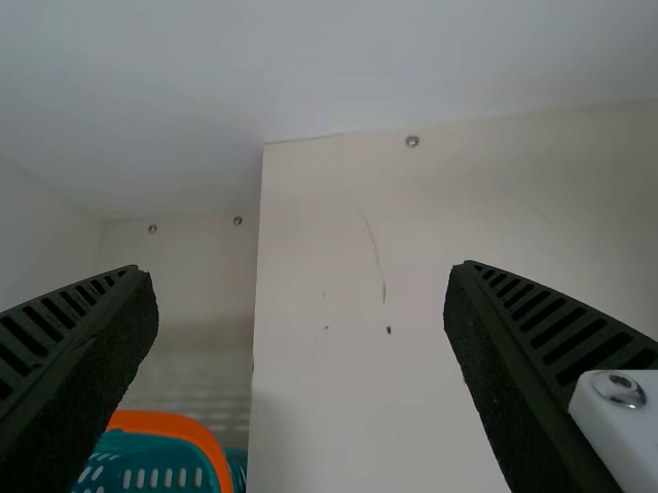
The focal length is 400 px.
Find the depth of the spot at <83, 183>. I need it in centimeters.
From the lens, the spot at <83, 183> is about 53.8 centimeters away.

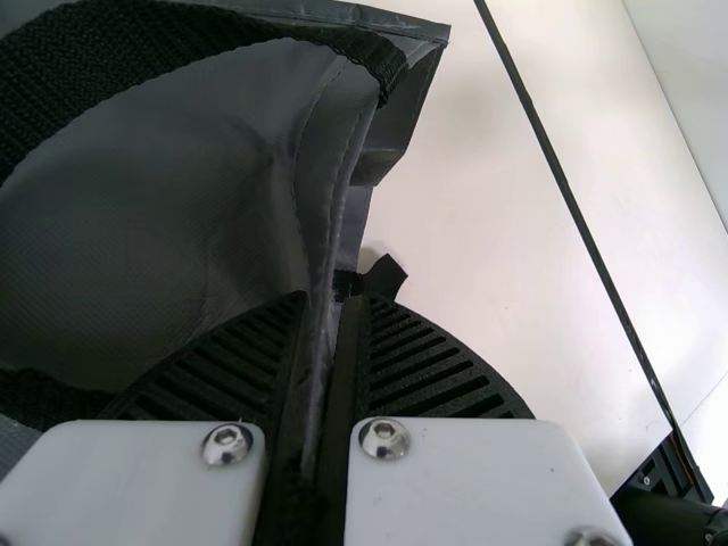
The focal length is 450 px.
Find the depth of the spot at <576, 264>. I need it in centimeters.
From the lens, the spot at <576, 264> is about 47.5 centimeters away.

